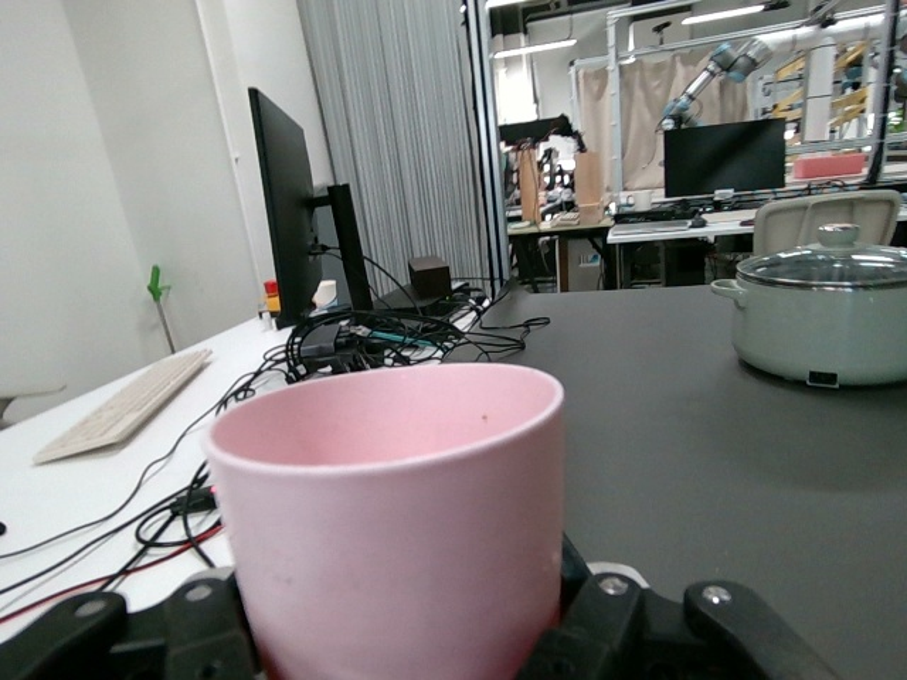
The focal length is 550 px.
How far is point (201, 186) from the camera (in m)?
2.263
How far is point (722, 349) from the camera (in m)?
0.882
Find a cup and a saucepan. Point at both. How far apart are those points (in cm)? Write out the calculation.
Cup: at (391, 496), depth: about 7.8 cm
Saucepan: at (819, 308), depth: about 66.5 cm
Offset across the image: about 45.6 cm
Depth offset = 66.5 - 7.8 = 58.7 cm
Total distance = sqrt(offset across the image^2 + depth offset^2) = sqrt(45.6^2 + 58.7^2) = 74.3 cm
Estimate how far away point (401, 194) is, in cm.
260.3
